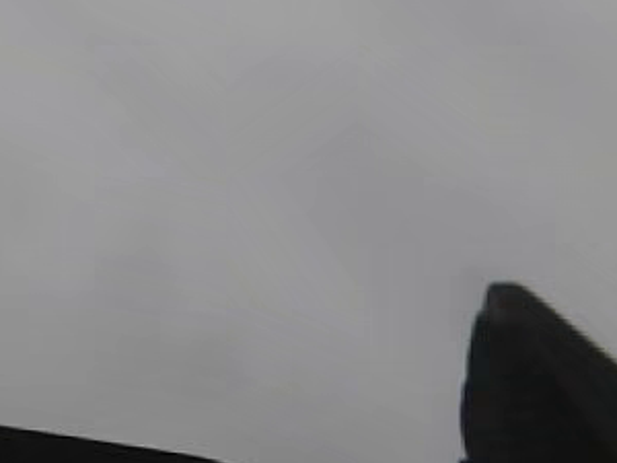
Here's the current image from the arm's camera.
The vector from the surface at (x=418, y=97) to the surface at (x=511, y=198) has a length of 0.043 m.
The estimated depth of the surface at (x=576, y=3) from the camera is 0.308 m.
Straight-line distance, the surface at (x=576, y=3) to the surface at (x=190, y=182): 0.133 m.
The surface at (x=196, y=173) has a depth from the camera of 0.330 m.
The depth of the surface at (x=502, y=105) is 0.318 m.
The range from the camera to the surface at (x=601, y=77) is 0.313 m.
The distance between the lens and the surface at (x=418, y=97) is 0.319 m.
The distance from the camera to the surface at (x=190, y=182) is 0.331 m.
